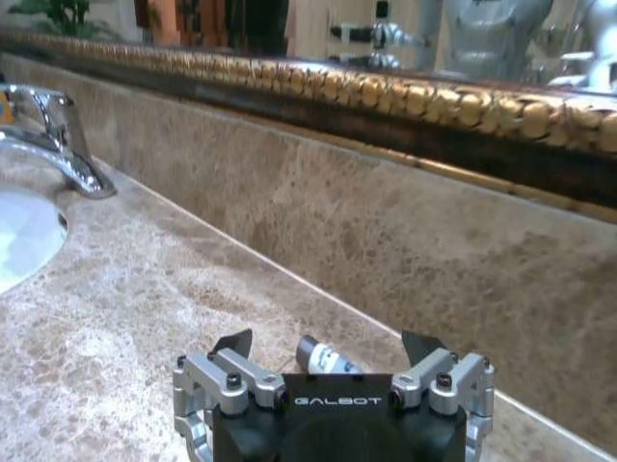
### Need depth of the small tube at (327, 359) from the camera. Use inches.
9.7

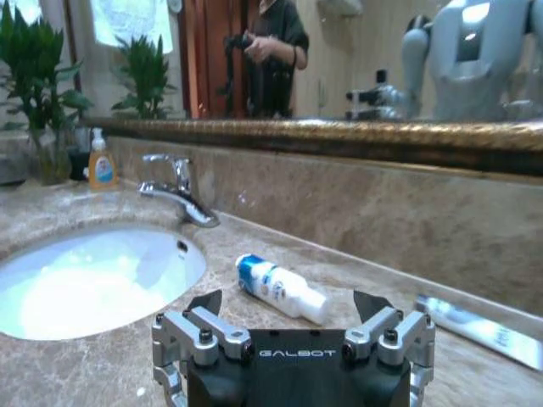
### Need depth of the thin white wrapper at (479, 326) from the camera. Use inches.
11.9

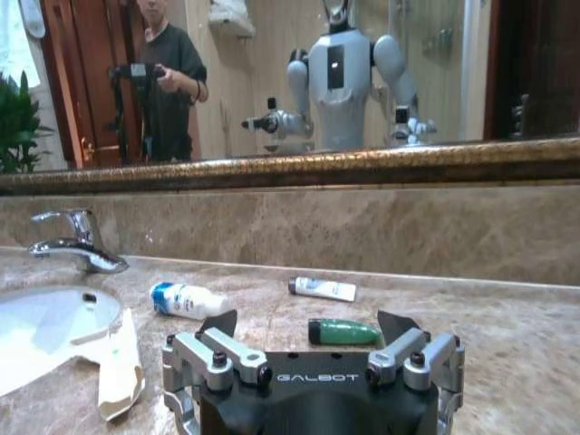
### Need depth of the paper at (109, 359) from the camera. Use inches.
15.4

